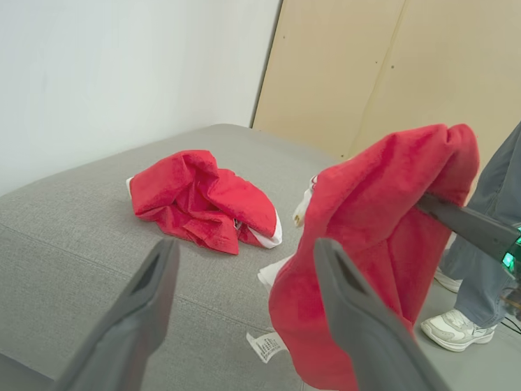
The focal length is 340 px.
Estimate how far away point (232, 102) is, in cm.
141.4
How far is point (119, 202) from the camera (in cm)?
51.7
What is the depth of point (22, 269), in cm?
44.7
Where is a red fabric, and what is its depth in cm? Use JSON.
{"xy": [422, 160], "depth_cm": 19.4}
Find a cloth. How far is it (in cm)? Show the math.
Pixel: (205, 205)
Edge pixels: (147, 169), (276, 245)
Span in the image = sqrt((276 - 147)^2 + (245 - 169)^2) = 150 px
Real span: about 21.0 cm
Distance = focal length * real span / span in the image = 340 * 21.0 / 150 = 47.6 cm
